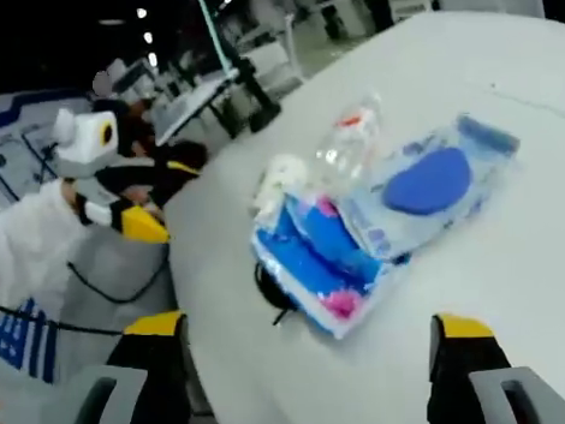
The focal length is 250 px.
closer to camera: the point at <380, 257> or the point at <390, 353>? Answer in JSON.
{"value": "point at <390, 353>"}
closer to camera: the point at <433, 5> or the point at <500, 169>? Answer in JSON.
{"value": "point at <500, 169>"}
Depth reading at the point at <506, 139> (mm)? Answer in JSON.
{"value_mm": 183}
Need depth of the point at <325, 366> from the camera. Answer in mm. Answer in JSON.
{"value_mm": 193}
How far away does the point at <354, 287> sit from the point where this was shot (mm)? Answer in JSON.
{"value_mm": 197}
